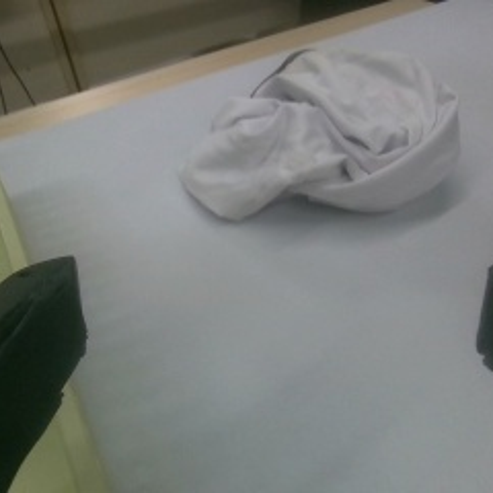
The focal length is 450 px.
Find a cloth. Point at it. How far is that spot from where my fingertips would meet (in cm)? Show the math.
Where the fingertips would meet: at (274, 276), depth ≈ 11.4 cm
Cloth: at (335, 132), depth ≈ 27.1 cm
Ahead = object depth − fingertip depth = 27.1 − 11.4 = 15.7 cm
Right of the fingertips ≈ 5.1 cm
Down from the fingertips ≈ -7.7 cm
Distance = √(ahead² + right² + down²) = √(15.7² + 5.1² + (-7.7)²) = 18.2 cm
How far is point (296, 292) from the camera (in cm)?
24.5
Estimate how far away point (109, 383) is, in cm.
21.1
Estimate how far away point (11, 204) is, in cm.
32.3
